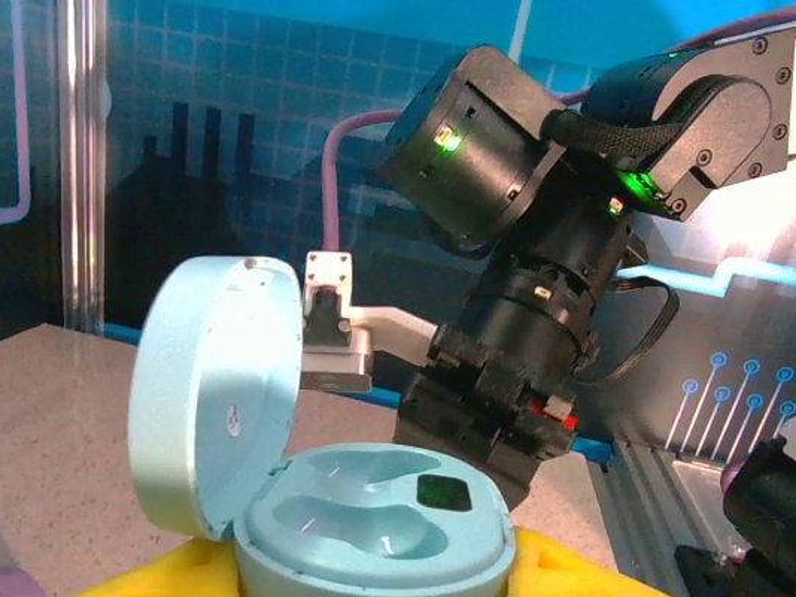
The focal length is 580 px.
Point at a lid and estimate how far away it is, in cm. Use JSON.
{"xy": [213, 388], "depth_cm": 9.0}
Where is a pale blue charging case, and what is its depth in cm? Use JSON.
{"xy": [370, 590], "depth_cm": 6.5}
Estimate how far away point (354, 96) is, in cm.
65.5
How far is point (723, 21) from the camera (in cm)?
56.4
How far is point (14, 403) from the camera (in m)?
0.567
